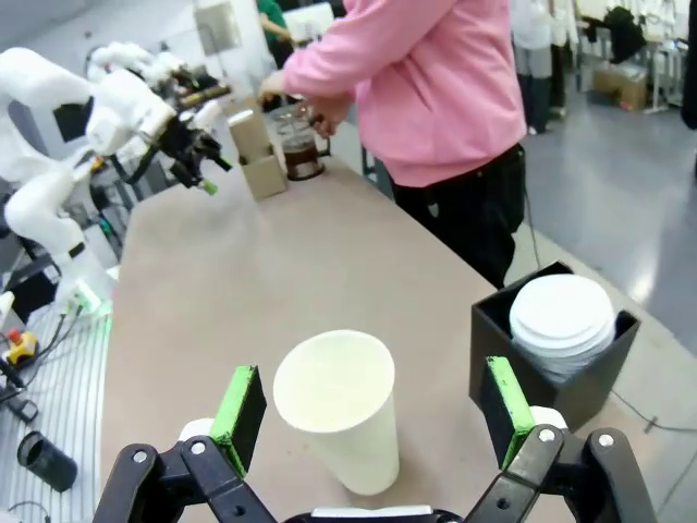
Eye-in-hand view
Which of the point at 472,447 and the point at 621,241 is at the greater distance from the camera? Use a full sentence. Between the point at 472,447 and the point at 621,241, the more distant from the lens is the point at 621,241.
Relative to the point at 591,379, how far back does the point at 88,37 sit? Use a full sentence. From the viewpoint, the point at 88,37 is farther than the point at 591,379 by approximately 13.5 ft.
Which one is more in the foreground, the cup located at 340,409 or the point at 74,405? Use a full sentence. Of the cup located at 340,409 and the point at 74,405, the lower depth value goes to the cup located at 340,409.
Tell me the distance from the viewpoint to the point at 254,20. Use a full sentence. The point at 254,20 appears at a camera distance of 17.4 ft.
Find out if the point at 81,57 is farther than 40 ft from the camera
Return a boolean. False
